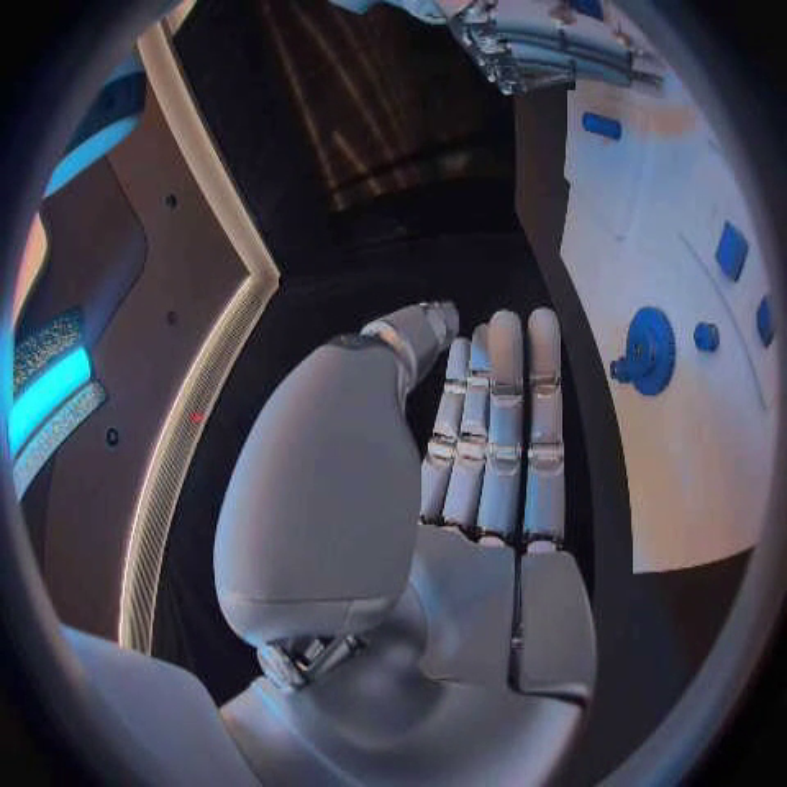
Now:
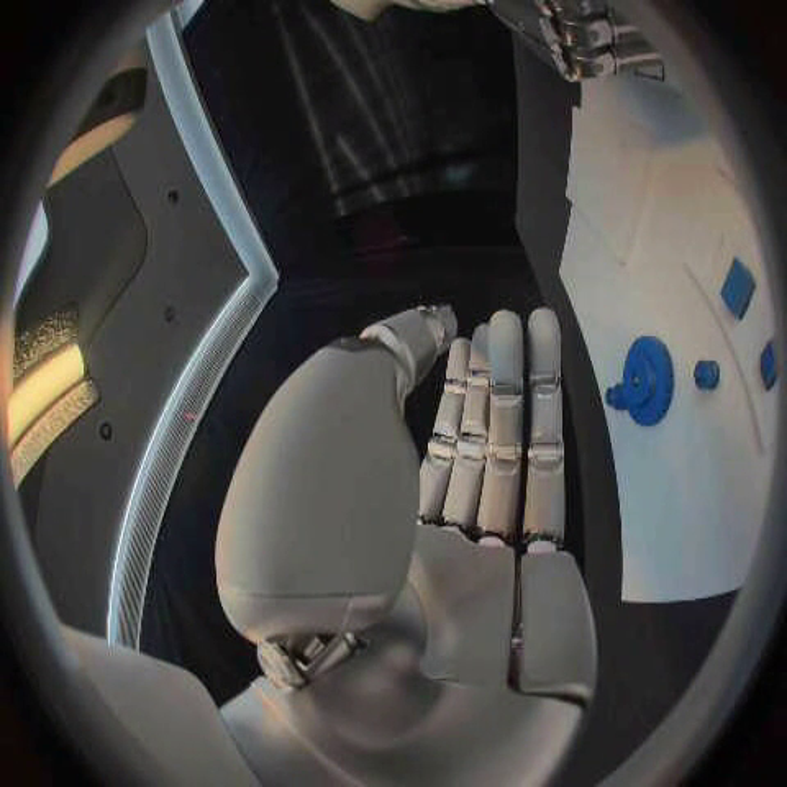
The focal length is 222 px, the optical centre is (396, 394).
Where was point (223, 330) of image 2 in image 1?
[226, 331]
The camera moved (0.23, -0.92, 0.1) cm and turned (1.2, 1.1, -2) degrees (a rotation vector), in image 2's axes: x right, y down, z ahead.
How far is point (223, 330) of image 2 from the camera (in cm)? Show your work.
In image 1: (226, 331)
Lens distortion: too large to triangulate
Depth by eye ≈ 122.6 cm
